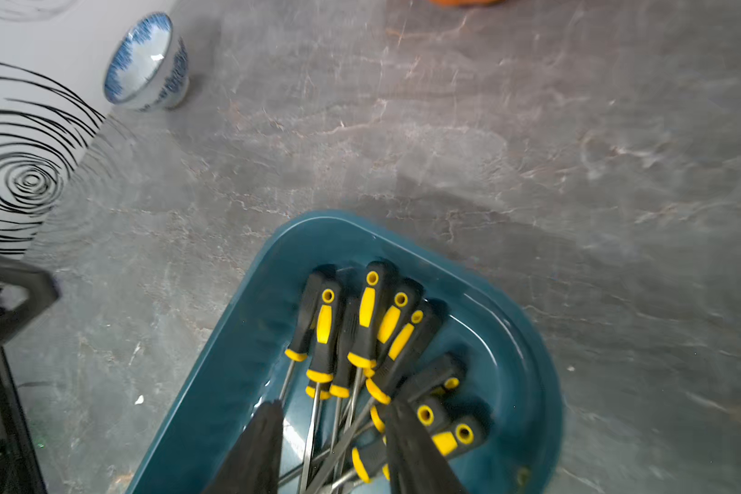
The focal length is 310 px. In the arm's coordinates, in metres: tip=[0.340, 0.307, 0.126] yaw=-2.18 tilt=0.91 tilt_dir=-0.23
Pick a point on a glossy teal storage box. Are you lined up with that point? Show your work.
Glossy teal storage box: at (511, 393)
Spot straight below the gripper: (406, 391)
Offset right in the image ≈ 0.054 m
Offset up in the image ≈ 0.001 m
Image right, in the arm's axes = (cos(yaw), sin(yaw)) = (cos(-2.18), sin(-2.18)) = (-0.572, -0.820)
Image up, in the arm's axes = (-sin(yaw), cos(yaw)) = (0.820, -0.572)
Move = offset right * image right + offset up * image up = 0.054 * (-0.572, -0.820) + 0.001 * (0.820, -0.572) = (-0.030, -0.045) m
New position = tip + move = (0.340, 0.307) + (-0.030, -0.045) = (0.310, 0.262) m
Length of the move = sqrt((-0.030)^2 + (-0.045)^2) = 0.054 m
Lined up (within 0.02 m)? 0.054 >= 0.02, so no
